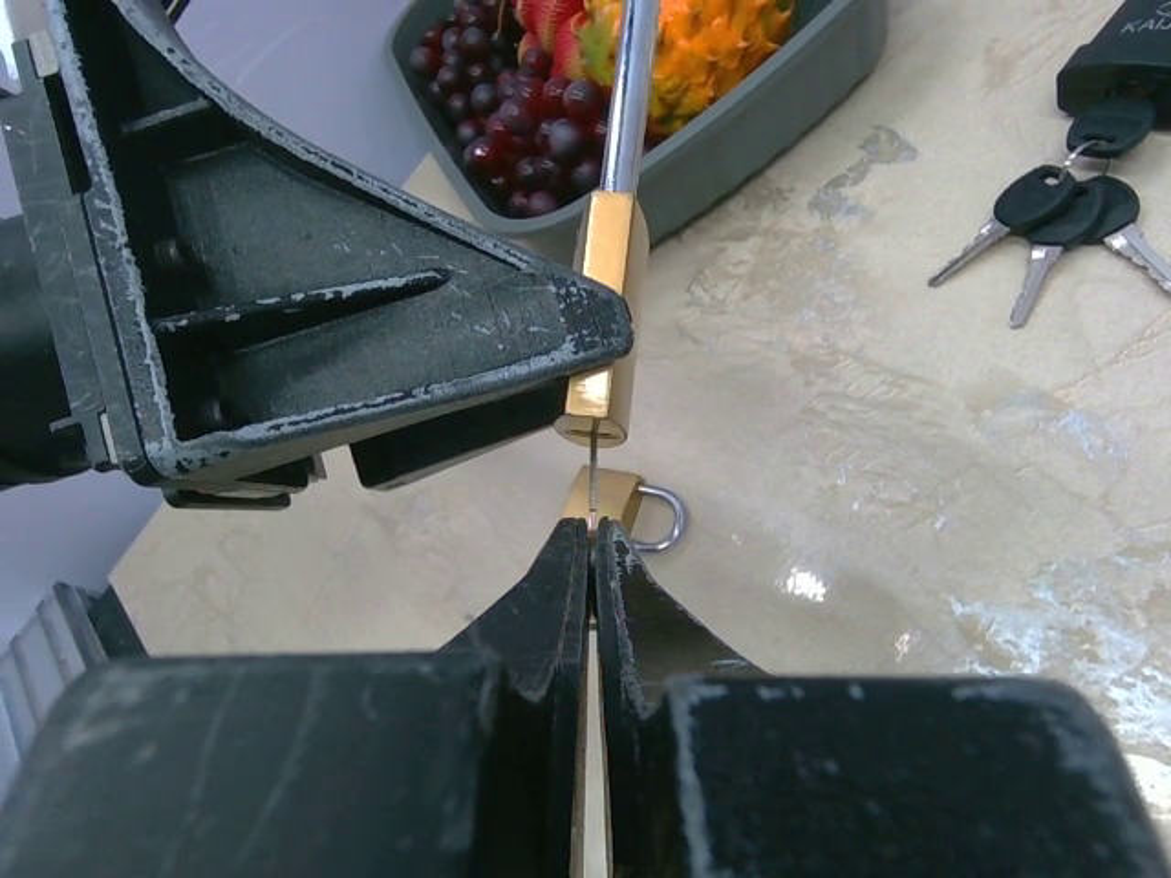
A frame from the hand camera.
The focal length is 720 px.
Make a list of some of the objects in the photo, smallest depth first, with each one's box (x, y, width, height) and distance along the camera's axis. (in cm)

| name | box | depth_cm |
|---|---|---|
| black-headed key | [1087, 176, 84, 117] | 27.1 |
| black-headed key | [1008, 179, 97, 150] | 27.4 |
| black-headed key | [928, 165, 148, 122] | 28.2 |
| gray fruit bowl | [390, 0, 497, 263] | 33.2 |
| dark red grape | [547, 119, 40, 46] | 36.4 |
| dark red grape | [564, 79, 40, 45] | 36.4 |
| dark red grape | [569, 157, 31, 39] | 37.4 |
| dark red grape | [500, 99, 36, 36] | 38.8 |
| dark red grape | [525, 190, 33, 28] | 39.2 |
| dark red grape | [520, 48, 33, 31] | 46.2 |
| dark red grape | [456, 119, 27, 27] | 46.4 |
| dark red grape | [470, 84, 28, 33] | 46.8 |
| dark red grape | [445, 91, 25, 33] | 48.2 |
| dark red grape | [435, 66, 28, 29] | 48.8 |
| dark red grape | [457, 26, 33, 34] | 48.9 |
| dark red grape | [408, 46, 33, 33] | 50.4 |

